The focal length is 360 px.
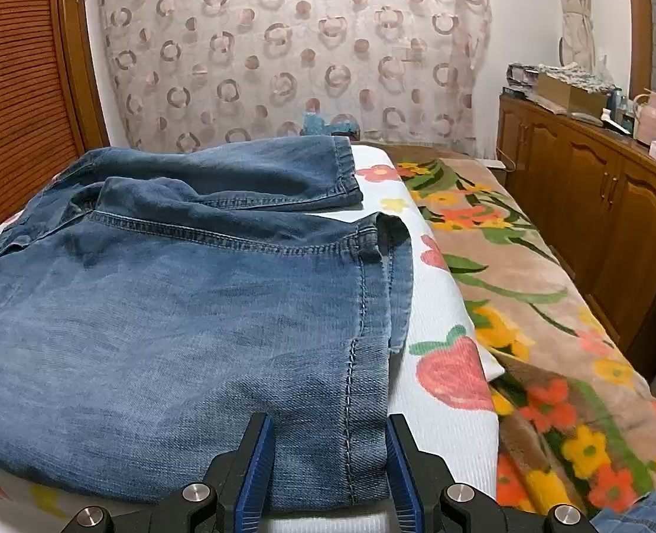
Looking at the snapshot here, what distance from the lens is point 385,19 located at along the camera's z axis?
5.902ft

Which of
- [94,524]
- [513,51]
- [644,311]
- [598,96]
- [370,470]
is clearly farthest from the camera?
[513,51]

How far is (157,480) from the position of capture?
9.6cm

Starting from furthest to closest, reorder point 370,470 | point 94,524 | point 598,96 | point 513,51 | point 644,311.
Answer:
point 513,51
point 598,96
point 644,311
point 370,470
point 94,524

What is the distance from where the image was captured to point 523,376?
1.539 feet

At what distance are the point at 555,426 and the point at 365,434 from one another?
42.5 cm

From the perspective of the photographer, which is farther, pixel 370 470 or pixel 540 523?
pixel 370 470

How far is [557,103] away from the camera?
143.9 centimetres

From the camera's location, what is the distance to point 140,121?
2.13 meters

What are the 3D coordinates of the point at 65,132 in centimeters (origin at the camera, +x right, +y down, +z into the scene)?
(-99.4, -57.2, 116.2)

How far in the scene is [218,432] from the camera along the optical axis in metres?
0.11

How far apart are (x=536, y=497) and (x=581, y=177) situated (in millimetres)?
1415

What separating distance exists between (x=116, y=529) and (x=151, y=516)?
0.01m

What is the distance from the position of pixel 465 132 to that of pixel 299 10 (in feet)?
3.86

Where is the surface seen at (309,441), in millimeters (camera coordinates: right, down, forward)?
(-6, 51, 104)

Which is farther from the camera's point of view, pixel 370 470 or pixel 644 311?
pixel 644 311

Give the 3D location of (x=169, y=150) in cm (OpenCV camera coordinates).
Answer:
(-99.5, -78.0, 224.0)

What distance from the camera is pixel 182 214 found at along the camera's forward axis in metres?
0.23

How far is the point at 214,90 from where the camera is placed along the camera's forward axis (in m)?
2.05

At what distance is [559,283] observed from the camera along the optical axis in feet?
2.20

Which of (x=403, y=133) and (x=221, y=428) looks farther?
(x=403, y=133)

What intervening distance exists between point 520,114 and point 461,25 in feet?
1.99

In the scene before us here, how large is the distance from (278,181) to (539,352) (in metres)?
0.47
